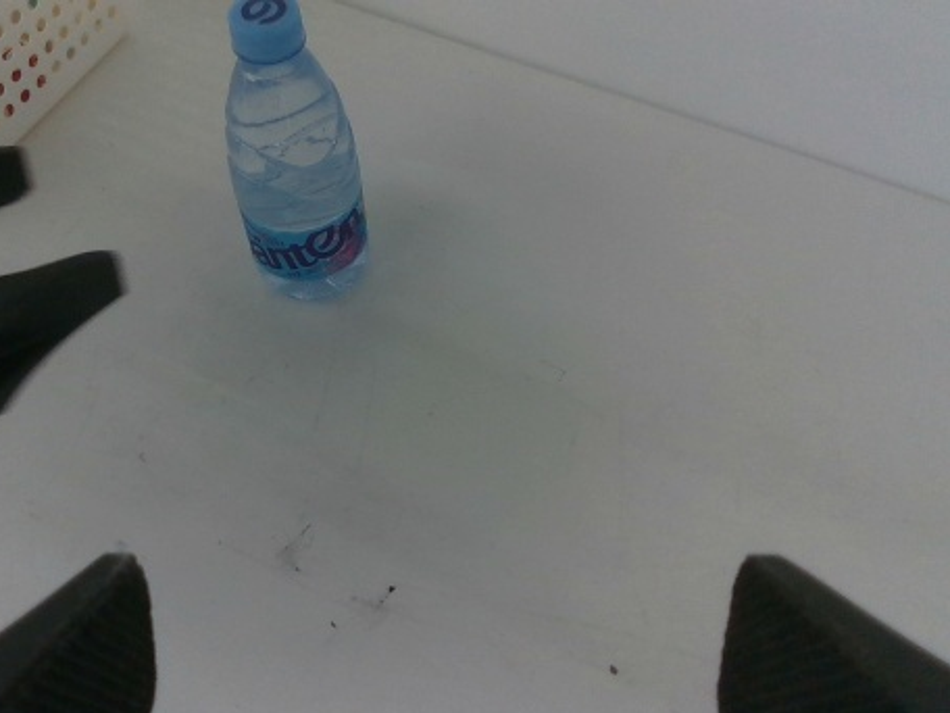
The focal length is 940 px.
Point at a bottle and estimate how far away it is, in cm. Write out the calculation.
Position in the image: (296, 169)
Opposite edges: (228, 155), (354, 139)
Span in pixels = √((354 − 228)² + (155 − 139)²) = 127 px
True span ≈ 6.3 cm
Depth = focal length × true span ÷ span in pixels = 940 × 6.3 ÷ 127 = 46.6 cm
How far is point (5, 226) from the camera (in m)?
0.572
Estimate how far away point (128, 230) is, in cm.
56.7
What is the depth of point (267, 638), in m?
0.417
